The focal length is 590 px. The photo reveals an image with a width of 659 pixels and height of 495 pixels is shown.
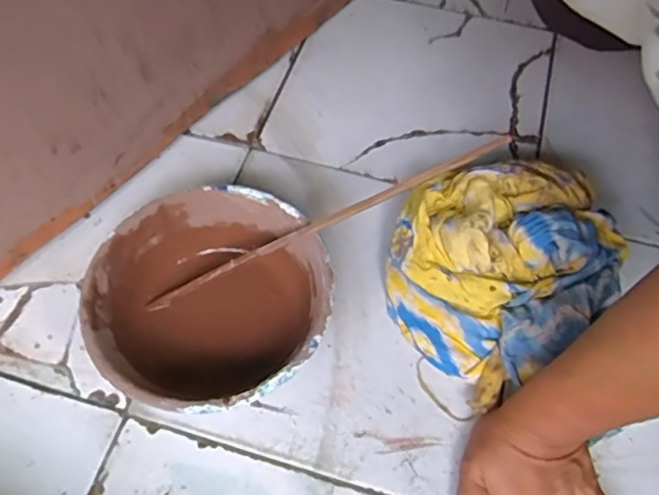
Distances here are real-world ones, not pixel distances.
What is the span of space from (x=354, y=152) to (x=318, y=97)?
9.2cm

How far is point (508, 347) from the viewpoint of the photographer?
18.98 inches

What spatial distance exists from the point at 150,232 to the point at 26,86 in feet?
0.502

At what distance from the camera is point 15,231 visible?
523mm

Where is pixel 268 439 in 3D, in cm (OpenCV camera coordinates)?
(-5.1, 15.9, 48.5)

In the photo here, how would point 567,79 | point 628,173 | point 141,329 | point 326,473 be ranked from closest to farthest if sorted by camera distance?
point 326,473 → point 141,329 → point 628,173 → point 567,79

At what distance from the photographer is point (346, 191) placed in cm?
61.3

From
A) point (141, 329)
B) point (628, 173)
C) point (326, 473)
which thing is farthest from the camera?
point (628, 173)

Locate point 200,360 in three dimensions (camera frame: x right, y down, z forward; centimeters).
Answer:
(-11.5, 10.1, 52.1)

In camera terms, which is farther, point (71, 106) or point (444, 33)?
point (444, 33)

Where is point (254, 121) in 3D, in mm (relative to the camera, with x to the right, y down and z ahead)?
(-85, -143, 666)

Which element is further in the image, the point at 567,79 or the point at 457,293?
the point at 567,79

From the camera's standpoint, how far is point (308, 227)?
0.505 m

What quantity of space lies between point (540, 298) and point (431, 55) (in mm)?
375

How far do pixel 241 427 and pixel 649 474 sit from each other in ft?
1.094

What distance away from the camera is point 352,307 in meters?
0.547

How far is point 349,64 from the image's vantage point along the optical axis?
28.35 inches

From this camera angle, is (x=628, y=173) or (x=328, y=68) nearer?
(x=628, y=173)

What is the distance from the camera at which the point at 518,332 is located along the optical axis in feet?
1.592

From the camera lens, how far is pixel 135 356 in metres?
0.514

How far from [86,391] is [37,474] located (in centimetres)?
7.3

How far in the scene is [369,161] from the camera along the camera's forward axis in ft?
2.099

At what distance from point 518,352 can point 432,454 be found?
4.30 inches
